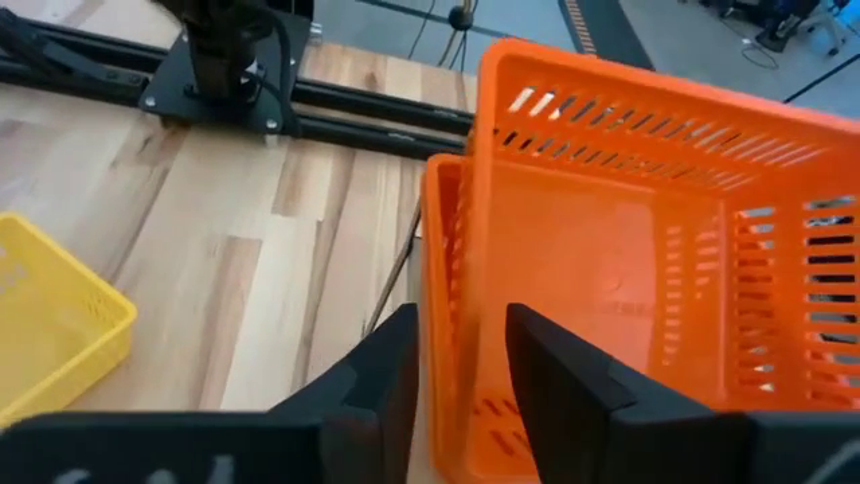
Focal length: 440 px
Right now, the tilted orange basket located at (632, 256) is 12.2 centimetres from the gripper tips.
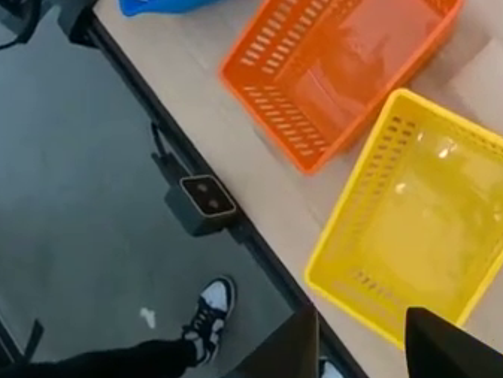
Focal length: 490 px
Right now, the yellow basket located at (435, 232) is 27.2 centimetres from the gripper tips.
